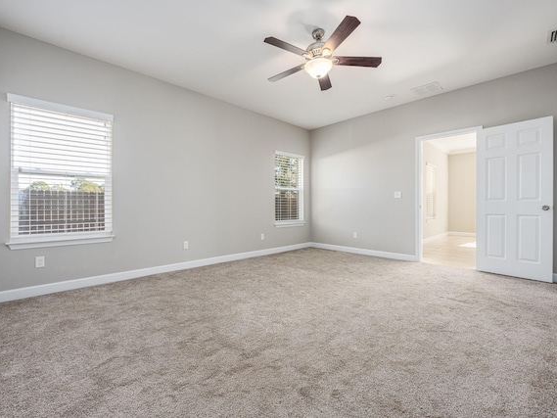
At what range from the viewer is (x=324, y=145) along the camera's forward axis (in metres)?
6.17

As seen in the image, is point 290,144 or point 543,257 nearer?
point 543,257

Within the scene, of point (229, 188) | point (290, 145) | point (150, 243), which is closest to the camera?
point (150, 243)

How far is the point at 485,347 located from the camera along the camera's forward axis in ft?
6.26

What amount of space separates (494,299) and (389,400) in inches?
90.2

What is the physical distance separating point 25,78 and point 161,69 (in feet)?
4.76

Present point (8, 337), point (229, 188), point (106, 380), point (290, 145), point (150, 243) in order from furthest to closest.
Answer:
1. point (290, 145)
2. point (229, 188)
3. point (150, 243)
4. point (8, 337)
5. point (106, 380)

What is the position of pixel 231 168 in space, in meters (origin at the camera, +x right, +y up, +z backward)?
(-0.86, 0.73, -4.87)

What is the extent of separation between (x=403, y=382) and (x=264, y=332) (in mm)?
1022

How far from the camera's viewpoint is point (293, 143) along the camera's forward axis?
19.9ft

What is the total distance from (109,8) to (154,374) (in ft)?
10.3

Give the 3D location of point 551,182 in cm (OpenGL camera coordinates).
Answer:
(346, 34, -341)

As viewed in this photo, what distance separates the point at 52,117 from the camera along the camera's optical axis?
309 cm

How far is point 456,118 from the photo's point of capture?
4301 mm

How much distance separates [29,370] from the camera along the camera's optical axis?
5.37 feet

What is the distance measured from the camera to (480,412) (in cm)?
130

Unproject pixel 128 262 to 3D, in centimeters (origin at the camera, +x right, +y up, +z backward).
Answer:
(-204, -73, -363)

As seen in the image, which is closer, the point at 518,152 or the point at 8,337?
the point at 8,337

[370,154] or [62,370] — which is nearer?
[62,370]

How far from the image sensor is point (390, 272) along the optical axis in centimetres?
399

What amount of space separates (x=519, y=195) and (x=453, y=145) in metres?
4.59

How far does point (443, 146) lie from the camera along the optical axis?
772 centimetres

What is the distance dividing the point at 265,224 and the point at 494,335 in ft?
13.0
